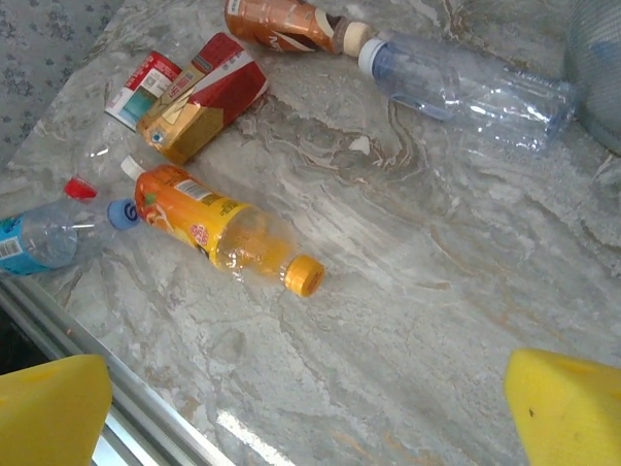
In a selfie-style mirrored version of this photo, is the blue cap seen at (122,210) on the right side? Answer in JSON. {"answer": "yes"}
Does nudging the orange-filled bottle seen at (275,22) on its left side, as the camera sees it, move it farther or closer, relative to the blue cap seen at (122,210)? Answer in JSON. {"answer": "farther"}
